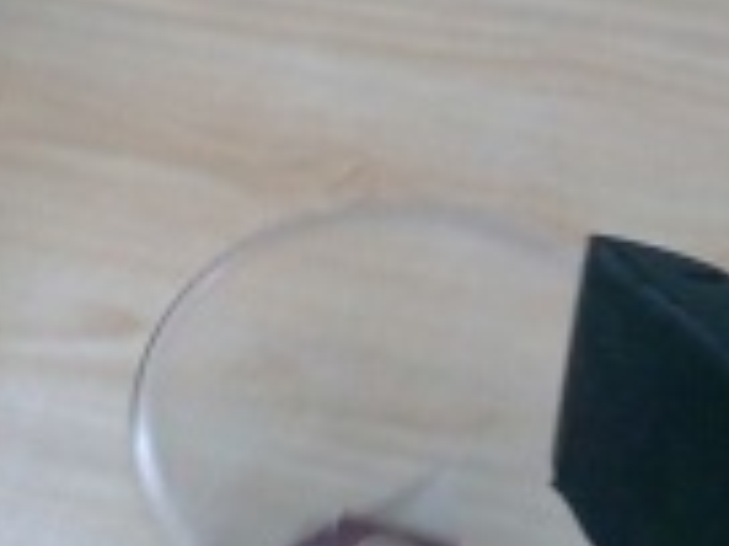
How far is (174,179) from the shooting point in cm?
30.2

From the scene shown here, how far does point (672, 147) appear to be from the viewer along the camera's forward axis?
319 millimetres

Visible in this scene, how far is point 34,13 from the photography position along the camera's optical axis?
0.34 meters

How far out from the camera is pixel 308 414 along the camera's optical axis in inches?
7.61

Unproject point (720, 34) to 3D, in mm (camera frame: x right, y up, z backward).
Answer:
(97, 67, -348)

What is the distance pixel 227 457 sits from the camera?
18.5 centimetres

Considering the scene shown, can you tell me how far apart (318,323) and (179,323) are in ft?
0.09

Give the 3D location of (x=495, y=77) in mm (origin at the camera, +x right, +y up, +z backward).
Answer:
(35, 54, -333)

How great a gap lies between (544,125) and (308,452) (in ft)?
0.49

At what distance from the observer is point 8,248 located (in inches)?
11.16

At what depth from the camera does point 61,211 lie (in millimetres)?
292

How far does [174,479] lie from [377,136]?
17.2 centimetres

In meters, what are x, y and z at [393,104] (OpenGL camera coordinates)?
(0.007, 0.046, -0.324)

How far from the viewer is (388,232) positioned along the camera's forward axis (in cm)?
17.3

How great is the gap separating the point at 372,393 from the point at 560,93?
0.16 meters

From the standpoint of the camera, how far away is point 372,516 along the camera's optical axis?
0.20m

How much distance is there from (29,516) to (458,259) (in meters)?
0.12
